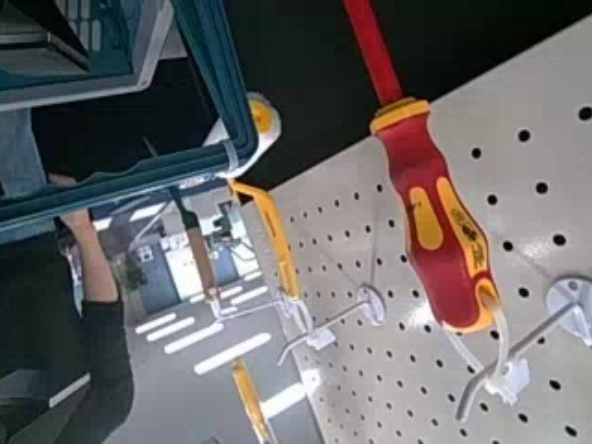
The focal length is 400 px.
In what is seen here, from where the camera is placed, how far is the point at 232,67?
20.3cm

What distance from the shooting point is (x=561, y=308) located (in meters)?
0.206

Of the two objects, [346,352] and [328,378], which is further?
[328,378]

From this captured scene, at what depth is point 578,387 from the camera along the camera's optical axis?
22.8 centimetres

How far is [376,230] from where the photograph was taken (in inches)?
13.04

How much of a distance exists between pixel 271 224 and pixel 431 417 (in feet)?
0.700

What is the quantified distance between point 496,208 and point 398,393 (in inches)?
8.41

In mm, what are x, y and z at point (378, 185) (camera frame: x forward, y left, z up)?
(317, -64, 28)

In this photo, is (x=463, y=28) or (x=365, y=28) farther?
(x=463, y=28)

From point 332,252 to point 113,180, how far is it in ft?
0.838

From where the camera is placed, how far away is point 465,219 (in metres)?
0.164

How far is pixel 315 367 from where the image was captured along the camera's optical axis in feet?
1.638

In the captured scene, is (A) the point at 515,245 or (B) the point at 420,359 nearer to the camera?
(A) the point at 515,245

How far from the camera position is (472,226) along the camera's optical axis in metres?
0.164

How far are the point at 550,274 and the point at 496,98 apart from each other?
0.331 ft

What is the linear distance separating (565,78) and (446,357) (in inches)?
8.13

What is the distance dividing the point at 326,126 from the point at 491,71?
0.568ft

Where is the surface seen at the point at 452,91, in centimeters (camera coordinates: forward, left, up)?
(25.3, -9.7, 8.2)

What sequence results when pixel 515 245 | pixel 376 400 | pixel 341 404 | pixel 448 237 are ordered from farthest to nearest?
pixel 341 404, pixel 376 400, pixel 515 245, pixel 448 237

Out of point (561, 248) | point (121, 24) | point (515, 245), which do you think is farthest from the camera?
point (121, 24)

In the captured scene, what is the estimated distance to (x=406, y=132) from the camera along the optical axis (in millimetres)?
165

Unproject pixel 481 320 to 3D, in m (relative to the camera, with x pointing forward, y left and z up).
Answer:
(0.162, -0.074, -0.040)

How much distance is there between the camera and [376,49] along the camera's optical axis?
0.170 meters
